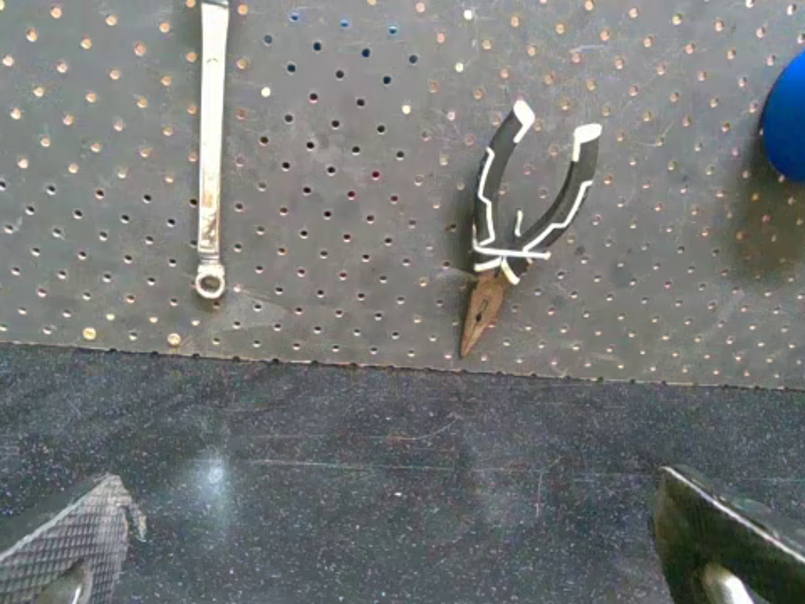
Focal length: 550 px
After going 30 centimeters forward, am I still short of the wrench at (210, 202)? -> no
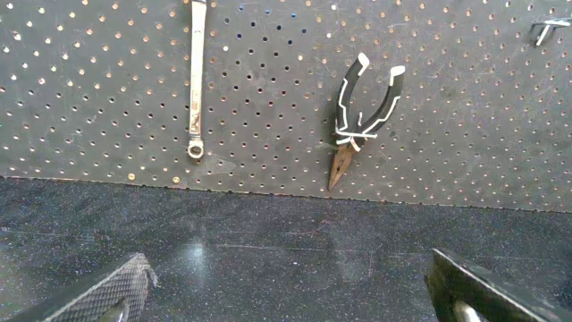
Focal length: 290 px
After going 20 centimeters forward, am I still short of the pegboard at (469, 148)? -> yes
